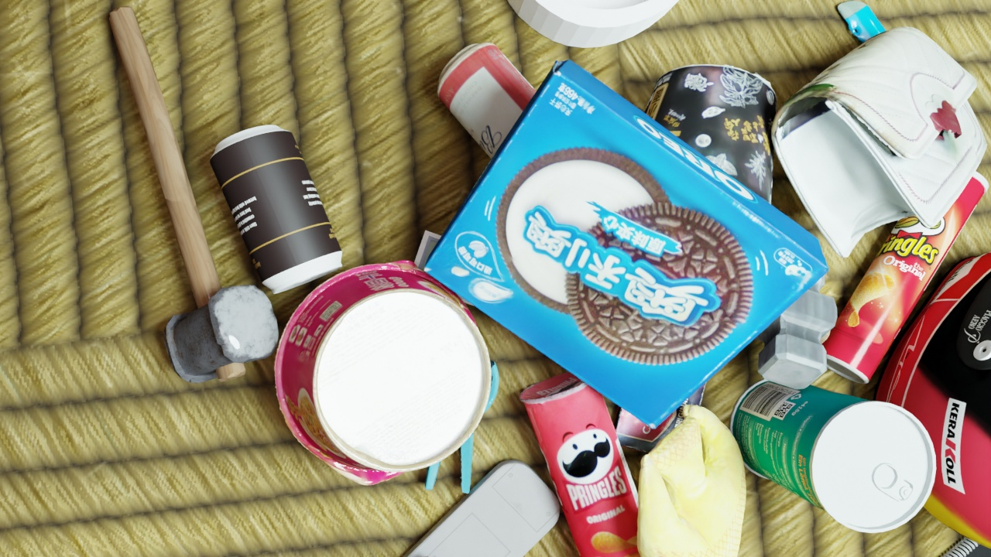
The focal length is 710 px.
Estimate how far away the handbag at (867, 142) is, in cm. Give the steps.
Edge pixels: (799, 199), (976, 81)
Actual size across the view: about 17.8 cm
Apparent size = sqrt((976 - 799)^2 + (199 - 81)^2) = 213 px
Distance from the camera = focal length * actual size / apparent size = 710 * 17.8 / 213 = 59.3 cm
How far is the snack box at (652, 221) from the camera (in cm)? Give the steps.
Edge pixels: (491, 159), (746, 346)
Actual size across the view: about 24.4 cm
Apparent size = sqrt((746 - 491)^2 + (346 - 159)^2) = 316 px
Distance from the camera = focal length * actual size / apparent size = 710 * 24.4 / 316 = 54.8 cm
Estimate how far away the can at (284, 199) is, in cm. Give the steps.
Edge pixels: (241, 130), (307, 283)
Actual size across the view: about 14.0 cm
Apparent size = sqrt((307 - 241)^2 + (283 - 130)^2) = 167 px
Distance from the camera = focal length * actual size / apparent size = 710 * 14.0 / 167 = 59.5 cm
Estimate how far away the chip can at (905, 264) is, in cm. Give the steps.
Edge pixels: (976, 173), (848, 379)
Actual size across the view: about 22.7 cm
Apparent size = sqrt((976 - 848)^2 + (379 - 173)^2) = 243 px
Distance from the camera = focal length * actual size / apparent size = 710 * 22.7 / 243 = 66.3 cm
